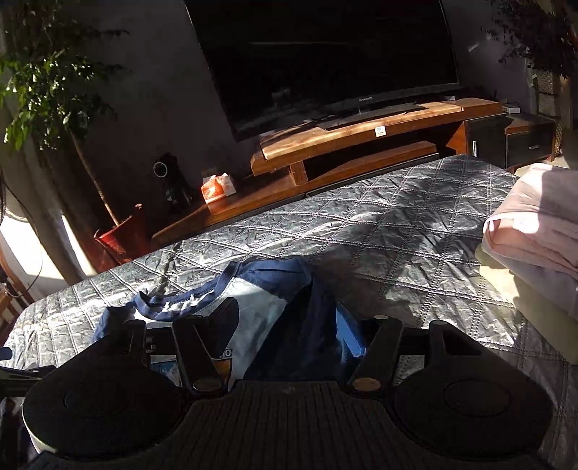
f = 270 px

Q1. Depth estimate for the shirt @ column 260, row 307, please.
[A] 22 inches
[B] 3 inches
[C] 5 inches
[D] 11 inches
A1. [D] 11 inches

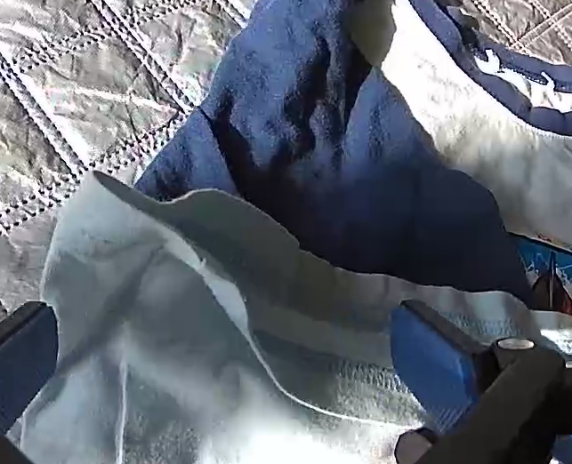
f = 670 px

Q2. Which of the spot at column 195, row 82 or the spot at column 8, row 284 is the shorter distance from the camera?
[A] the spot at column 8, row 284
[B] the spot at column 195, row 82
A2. [A] the spot at column 8, row 284

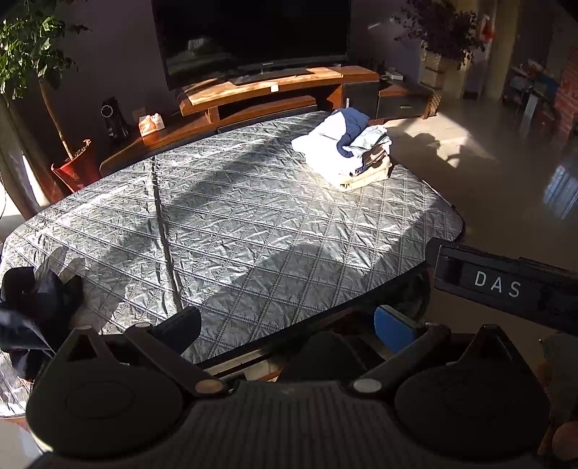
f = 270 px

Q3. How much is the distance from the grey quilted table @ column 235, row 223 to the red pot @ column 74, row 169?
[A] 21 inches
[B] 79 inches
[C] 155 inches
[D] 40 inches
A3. [D] 40 inches

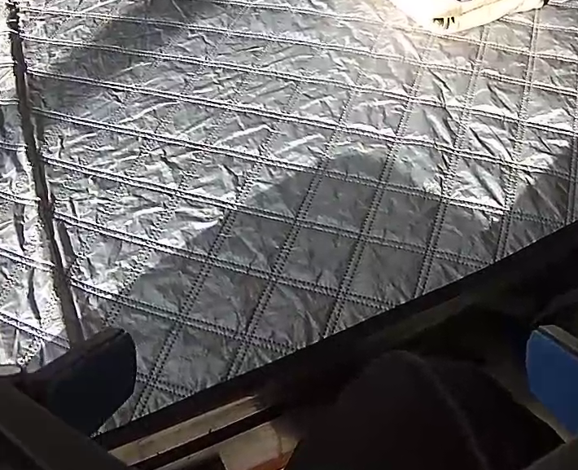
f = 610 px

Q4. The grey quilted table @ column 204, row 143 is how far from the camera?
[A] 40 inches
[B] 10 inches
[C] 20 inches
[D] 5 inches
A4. [C] 20 inches

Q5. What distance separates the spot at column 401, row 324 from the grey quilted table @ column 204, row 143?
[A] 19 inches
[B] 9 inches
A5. [B] 9 inches

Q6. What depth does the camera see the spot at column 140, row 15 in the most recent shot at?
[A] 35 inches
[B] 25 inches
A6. [B] 25 inches

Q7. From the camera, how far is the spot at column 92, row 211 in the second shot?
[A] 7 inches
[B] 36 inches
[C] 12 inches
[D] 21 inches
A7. [A] 7 inches

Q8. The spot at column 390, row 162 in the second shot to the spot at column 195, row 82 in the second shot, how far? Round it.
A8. 3 inches.

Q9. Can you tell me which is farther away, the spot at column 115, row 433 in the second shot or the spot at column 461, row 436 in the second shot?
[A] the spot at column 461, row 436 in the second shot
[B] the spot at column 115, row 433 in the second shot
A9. [B] the spot at column 115, row 433 in the second shot

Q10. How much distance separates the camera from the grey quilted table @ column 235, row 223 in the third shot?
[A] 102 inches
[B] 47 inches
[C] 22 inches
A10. [C] 22 inches

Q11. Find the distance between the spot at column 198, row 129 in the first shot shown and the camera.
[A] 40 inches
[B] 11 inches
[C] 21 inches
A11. [A] 40 inches

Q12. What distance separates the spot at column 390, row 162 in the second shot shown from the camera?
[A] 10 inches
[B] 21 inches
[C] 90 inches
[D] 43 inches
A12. [A] 10 inches

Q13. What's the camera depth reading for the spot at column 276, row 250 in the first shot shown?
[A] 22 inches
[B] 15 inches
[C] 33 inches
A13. [B] 15 inches

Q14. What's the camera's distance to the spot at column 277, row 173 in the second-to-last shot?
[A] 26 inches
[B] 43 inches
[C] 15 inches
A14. [A] 26 inches

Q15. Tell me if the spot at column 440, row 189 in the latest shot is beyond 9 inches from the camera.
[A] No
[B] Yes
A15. [B] Yes

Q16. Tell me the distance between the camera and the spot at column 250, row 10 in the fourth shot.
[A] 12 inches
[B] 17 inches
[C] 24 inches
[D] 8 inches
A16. [C] 24 inches

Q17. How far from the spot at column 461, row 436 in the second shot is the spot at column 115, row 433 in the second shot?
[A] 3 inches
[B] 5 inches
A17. [B] 5 inches

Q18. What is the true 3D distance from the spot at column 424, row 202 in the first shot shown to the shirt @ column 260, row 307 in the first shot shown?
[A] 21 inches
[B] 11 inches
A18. [B] 11 inches

